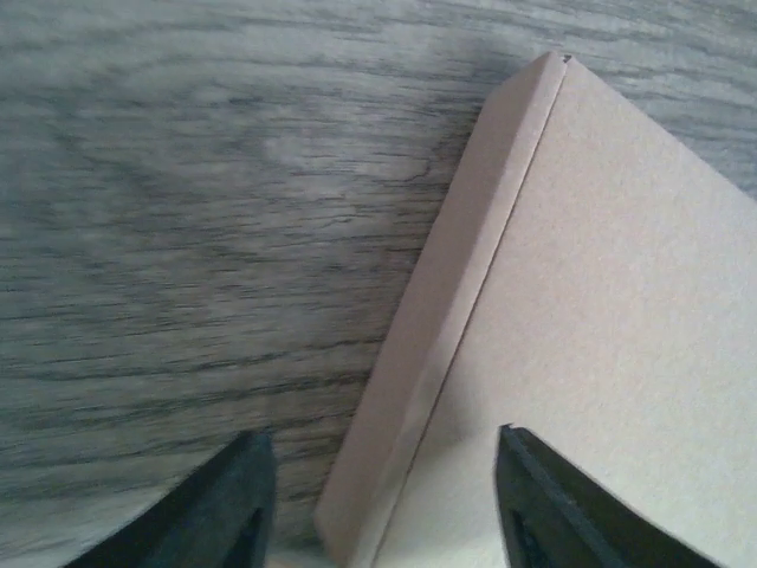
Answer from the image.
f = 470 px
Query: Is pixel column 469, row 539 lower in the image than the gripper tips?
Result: Yes.
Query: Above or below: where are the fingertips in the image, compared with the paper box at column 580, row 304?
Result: The fingertips appear below the paper box at column 580, row 304 in the image.
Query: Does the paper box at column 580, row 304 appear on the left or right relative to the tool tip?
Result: My answer: right.
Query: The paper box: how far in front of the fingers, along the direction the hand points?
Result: 3.1 cm.
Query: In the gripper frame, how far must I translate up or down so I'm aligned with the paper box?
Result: 1.9 cm up relative to the gripper axis.
